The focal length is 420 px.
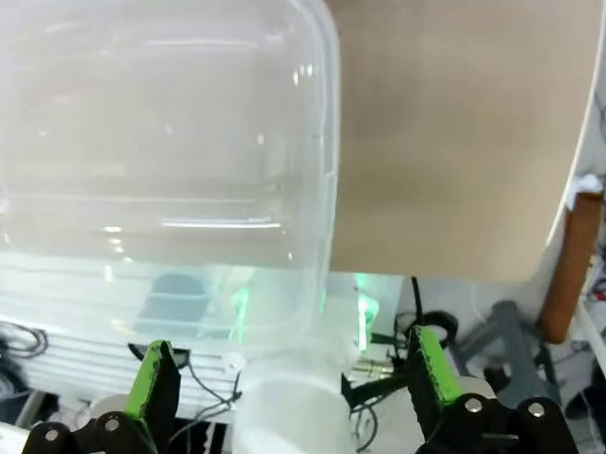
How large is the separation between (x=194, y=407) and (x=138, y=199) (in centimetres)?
52.5

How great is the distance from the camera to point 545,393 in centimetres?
120.0

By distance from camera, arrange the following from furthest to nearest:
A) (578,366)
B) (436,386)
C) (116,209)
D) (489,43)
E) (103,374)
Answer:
(578,366)
(103,374)
(116,209)
(489,43)
(436,386)

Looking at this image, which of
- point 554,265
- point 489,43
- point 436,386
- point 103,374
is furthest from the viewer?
point 554,265

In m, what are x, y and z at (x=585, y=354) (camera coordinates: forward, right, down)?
(1.574, 1.320, 0.570)

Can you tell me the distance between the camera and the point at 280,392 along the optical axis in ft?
1.132

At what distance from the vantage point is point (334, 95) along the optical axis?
161mm

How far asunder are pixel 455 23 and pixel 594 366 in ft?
6.774

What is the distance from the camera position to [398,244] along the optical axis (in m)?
0.313

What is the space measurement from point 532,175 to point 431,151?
82mm

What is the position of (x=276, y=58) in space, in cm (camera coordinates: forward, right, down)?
(24.5, -1.5, -10.4)

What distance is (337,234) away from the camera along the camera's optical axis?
0.311 meters

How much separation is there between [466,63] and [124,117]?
23.1 centimetres

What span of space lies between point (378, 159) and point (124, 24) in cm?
19.1

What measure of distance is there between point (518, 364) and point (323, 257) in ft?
4.644

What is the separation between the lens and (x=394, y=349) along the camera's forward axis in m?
0.509

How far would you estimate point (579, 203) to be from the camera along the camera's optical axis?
1258mm

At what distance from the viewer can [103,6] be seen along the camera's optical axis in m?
0.227

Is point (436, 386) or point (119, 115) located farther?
point (119, 115)

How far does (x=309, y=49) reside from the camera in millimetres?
155

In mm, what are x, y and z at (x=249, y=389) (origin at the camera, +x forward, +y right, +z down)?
(361, -48, 148)

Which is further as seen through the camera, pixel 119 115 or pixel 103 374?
pixel 103 374

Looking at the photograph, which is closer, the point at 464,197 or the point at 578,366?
the point at 464,197
